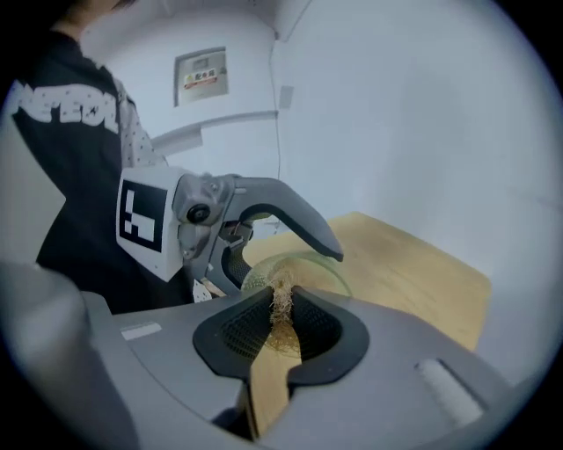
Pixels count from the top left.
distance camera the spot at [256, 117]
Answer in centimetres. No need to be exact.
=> Somewhere near 96 centimetres.
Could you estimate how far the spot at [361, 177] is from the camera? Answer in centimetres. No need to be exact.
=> Roughly 53 centimetres from the viewpoint.
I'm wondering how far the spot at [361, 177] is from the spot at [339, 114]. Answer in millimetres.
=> My estimate is 336 millimetres.
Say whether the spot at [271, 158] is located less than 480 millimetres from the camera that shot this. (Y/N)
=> N
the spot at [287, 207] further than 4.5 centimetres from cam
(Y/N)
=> Y
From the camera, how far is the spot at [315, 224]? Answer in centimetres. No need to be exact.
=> I'd say 10 centimetres.
